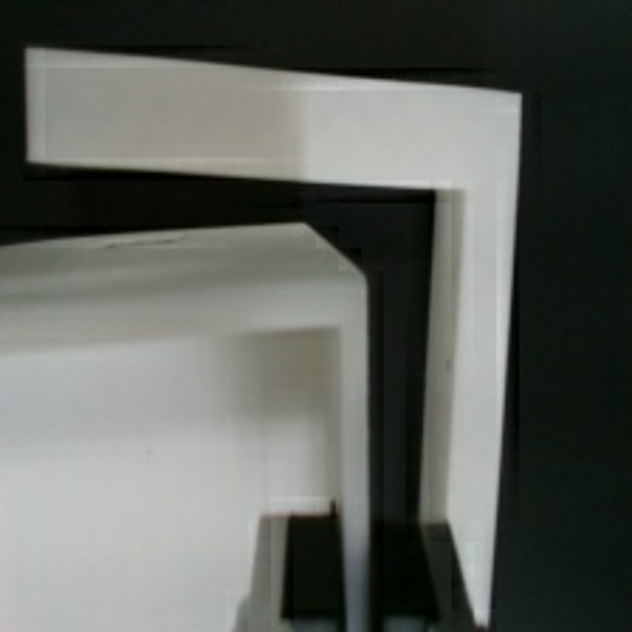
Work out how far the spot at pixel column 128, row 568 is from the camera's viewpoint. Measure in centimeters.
14.6 cm

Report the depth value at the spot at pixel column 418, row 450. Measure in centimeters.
20.2 cm

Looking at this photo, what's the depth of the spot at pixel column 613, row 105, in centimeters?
19.9 cm

